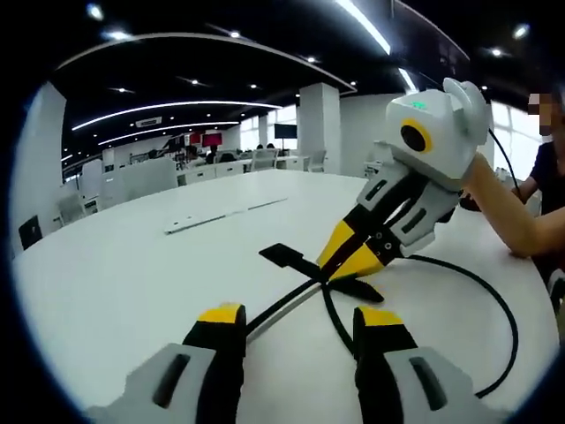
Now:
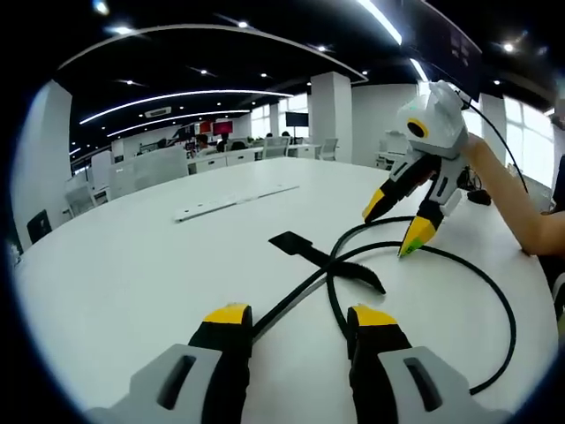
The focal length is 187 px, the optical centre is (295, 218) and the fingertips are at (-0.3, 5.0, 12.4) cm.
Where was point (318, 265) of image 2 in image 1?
[309, 276]
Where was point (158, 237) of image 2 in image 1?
[147, 248]
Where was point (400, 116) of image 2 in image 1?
[390, 122]
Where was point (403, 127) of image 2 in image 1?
[391, 136]
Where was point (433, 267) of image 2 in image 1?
[428, 274]
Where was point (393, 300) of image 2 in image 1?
[392, 306]
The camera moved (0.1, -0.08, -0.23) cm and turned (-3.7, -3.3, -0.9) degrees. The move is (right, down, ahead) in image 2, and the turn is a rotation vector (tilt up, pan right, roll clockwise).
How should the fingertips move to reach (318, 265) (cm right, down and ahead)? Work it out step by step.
In image 1: (309, 276)
Lens distortion: small
Corrected for the turn = (309, 276) rotated by (3.7, 3.3, 0.9) degrees = (319, 264)
Parallax in x = 319 − 318 = 1 px, too small to triangulate
Depth by eye ≈ 18.1 cm
Right of the camera ≈ 2.2 cm
Down from the camera ≈ 4.7 cm
From the fingertips = (right, down, depth) − fingertips = (2.2, 4.7, 18.1) − (-0.3, 5.0, 12.4) = (2.5, -0.3, 5.7) cm
If I closed now, would that point be between the fingertips? no
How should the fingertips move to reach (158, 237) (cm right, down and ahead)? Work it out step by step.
In image 1: (147, 248)
Lens distortion: too large to triangulate
Depth by eye ≈ 24.0 cm
Right of the camera ≈ -22.2 cm
Down from the camera ≈ 3.0 cm
From the fingertips = (right, down, depth) − fingertips = (-22.2, 3.0, 24.0) − (-0.3, 5.0, 12.4) = (-21.9, -2.0, 11.6) cm
If I closed now, would that point be between the fingertips? no
